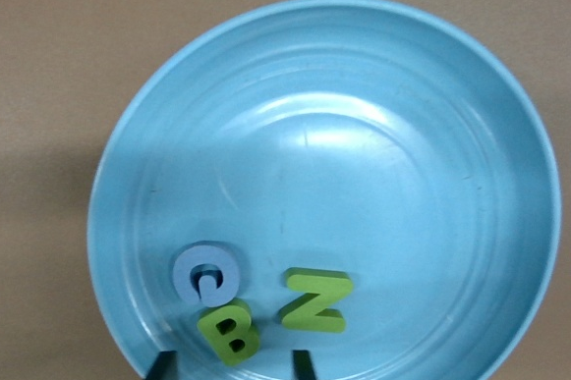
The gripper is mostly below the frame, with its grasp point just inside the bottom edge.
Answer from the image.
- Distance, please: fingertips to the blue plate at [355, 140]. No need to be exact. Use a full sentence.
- Right now, the blue plate at [355, 140] is 11 cm from the gripper tips.
